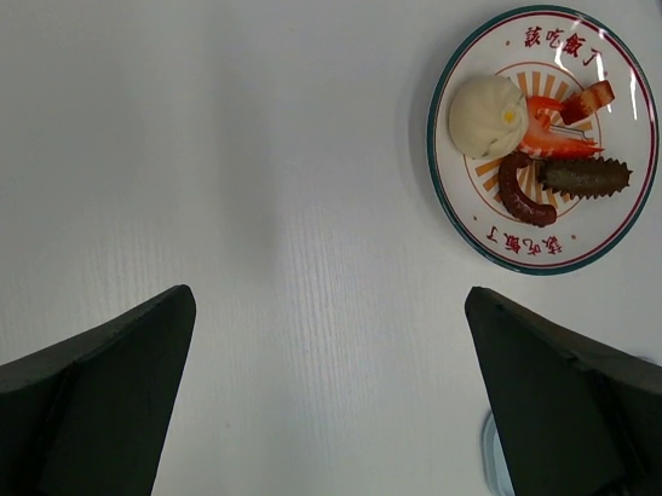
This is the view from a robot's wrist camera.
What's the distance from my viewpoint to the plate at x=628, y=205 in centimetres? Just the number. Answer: 37
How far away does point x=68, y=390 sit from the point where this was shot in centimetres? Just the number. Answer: 8
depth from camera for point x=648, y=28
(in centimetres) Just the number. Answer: 38
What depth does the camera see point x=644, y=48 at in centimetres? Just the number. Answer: 38
